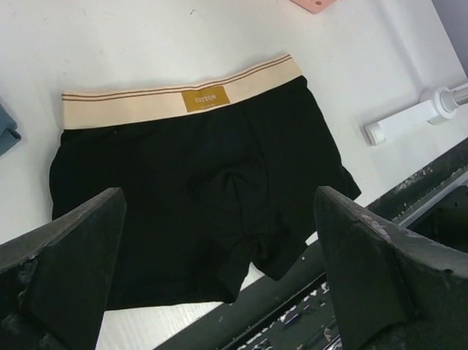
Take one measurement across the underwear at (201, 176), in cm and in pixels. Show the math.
Actual span ≈ 22.5 cm
Edges: (186, 85), (222, 301)
Span in pixels = √((222 - 186)² + (301 - 85)²) = 219 px
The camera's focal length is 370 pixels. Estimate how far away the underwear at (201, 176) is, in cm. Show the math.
Depth = focal length × actual span / span in pixels = 370 × 22.5 / 219 = 38.0 cm
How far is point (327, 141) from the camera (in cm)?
47.1
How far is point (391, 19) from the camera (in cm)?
60.6
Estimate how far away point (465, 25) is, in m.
0.692
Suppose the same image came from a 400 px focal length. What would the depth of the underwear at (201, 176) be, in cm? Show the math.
Depth = focal length × actual span / span in pixels = 400 × 22.5 / 219 = 41.1 cm
